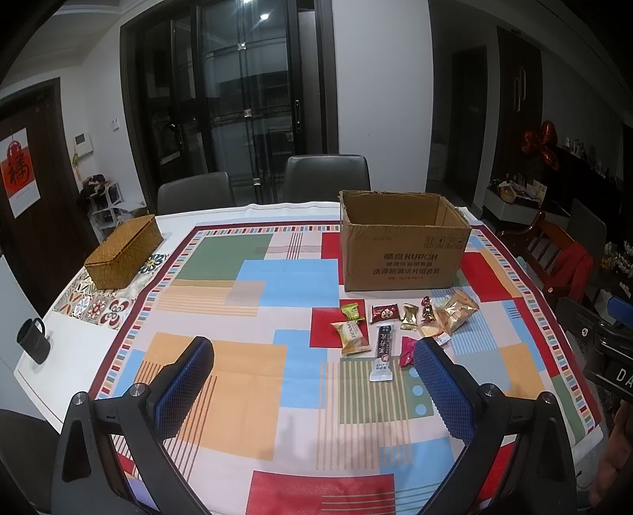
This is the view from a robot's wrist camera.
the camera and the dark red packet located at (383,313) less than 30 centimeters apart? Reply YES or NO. NO
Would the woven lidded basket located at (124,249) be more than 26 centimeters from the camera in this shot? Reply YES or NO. YES
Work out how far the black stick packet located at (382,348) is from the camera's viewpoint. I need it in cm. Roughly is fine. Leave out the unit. 34
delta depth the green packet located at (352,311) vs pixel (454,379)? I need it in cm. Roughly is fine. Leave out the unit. 34
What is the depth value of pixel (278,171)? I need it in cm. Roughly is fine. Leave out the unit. 159
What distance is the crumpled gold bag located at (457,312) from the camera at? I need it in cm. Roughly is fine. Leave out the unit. 36
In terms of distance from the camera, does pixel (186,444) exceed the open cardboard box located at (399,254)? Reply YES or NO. NO
